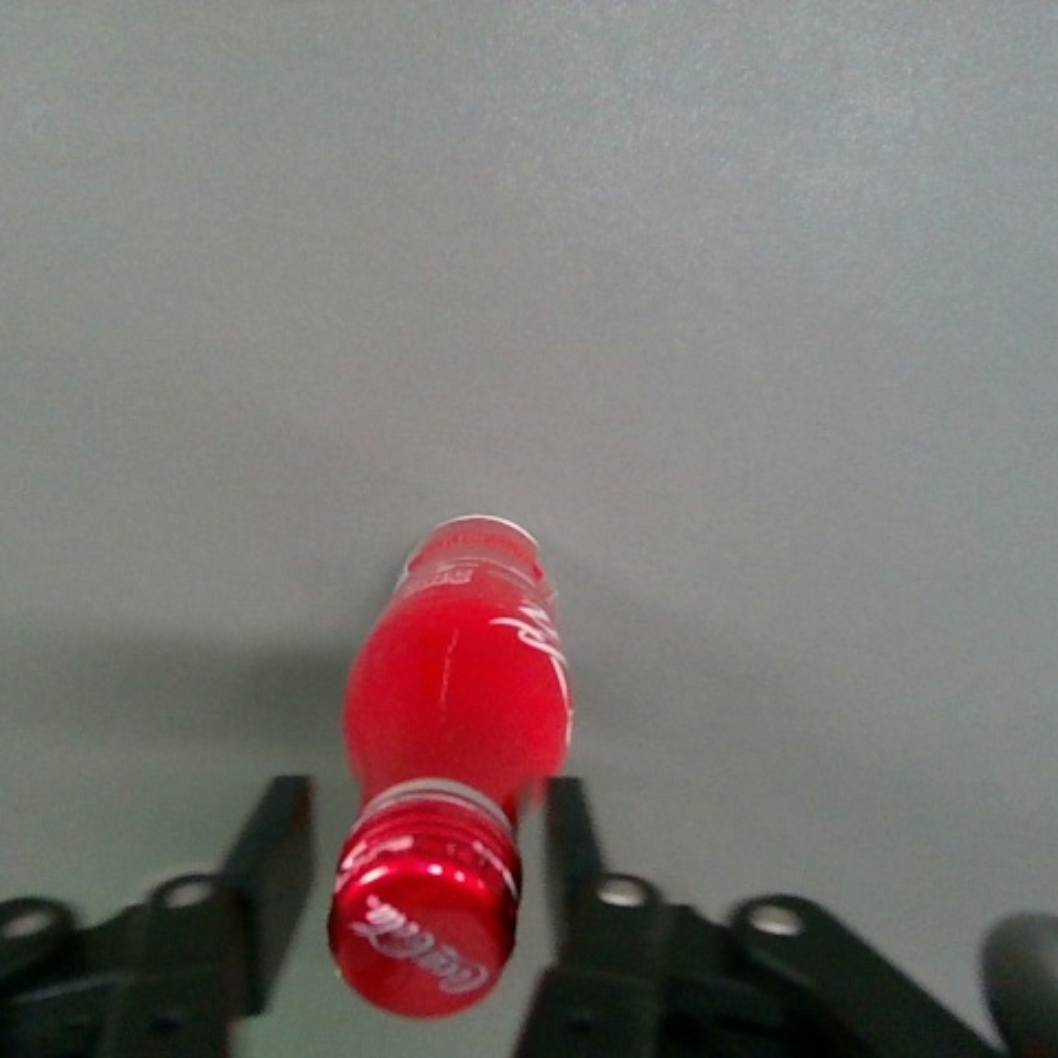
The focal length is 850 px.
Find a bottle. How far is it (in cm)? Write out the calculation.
Location: (459, 682)
Edge pixels: (348, 760), (557, 774)
Apparent size = sqrt((557 - 348)^2 + (774 - 760)^2) = 209 px
True size: about 3.8 cm
Depth = focal length * true size / apparent size = 850 * 3.8 / 209 = 15.5 cm
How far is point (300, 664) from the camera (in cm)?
30.2
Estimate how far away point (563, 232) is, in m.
0.270
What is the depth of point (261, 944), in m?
0.122
